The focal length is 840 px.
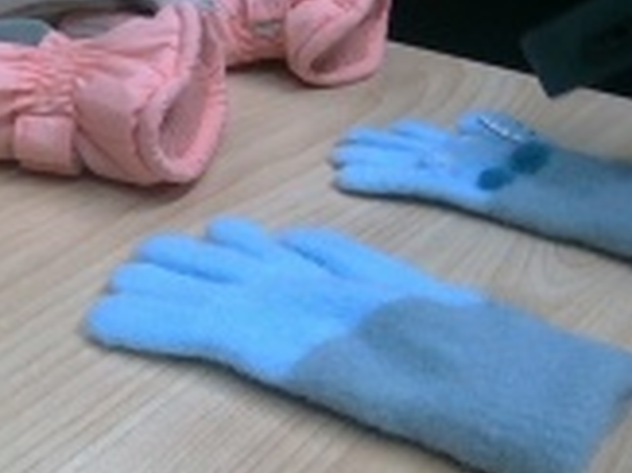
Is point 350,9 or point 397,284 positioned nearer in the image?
point 397,284

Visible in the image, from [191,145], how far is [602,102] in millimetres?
234

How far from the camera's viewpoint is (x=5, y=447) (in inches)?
6.95

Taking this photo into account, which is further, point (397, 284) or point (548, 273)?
point (548, 273)

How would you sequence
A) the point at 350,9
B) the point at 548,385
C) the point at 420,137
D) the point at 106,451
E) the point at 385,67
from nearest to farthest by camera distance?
the point at 106,451
the point at 548,385
the point at 420,137
the point at 350,9
the point at 385,67

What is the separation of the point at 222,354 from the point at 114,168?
0.341ft

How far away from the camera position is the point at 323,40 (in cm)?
40.0

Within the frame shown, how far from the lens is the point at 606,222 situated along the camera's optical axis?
0.30m

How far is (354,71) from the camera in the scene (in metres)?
0.43

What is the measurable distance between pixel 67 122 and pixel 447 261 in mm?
134

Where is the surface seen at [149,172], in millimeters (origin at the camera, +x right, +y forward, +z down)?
(-57, 282, -22)

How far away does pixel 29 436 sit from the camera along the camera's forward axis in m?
0.18

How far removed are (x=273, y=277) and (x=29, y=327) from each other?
69 millimetres

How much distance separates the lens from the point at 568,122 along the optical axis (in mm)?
414

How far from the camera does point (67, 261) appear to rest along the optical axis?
249 mm

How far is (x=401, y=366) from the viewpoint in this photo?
0.20m

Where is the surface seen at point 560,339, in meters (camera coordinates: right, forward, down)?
(0.059, 0.222, 0.026)

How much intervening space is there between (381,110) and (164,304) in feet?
0.68

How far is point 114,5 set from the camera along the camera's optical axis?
16.02 inches

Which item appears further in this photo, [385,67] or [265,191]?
[385,67]

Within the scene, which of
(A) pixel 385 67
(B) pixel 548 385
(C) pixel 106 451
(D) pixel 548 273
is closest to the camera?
(C) pixel 106 451

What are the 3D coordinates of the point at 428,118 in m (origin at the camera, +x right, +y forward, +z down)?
(0.049, 0.401, -0.053)

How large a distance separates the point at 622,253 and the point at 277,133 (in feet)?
0.46
